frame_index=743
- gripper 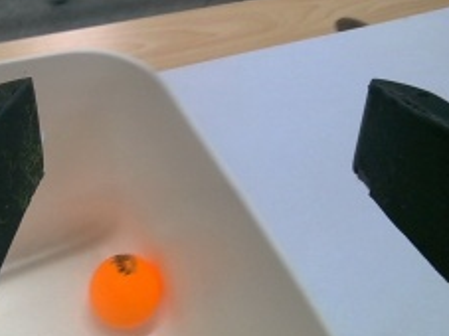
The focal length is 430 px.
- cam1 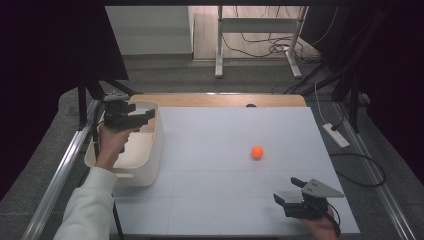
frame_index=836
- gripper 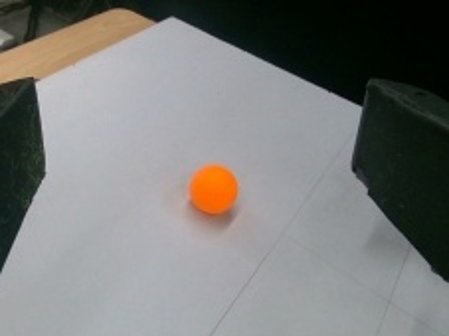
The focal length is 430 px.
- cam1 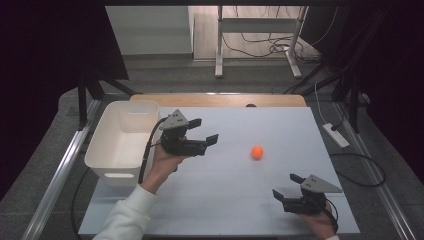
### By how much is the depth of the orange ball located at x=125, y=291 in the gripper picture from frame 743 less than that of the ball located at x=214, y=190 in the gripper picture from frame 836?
4.1 inches

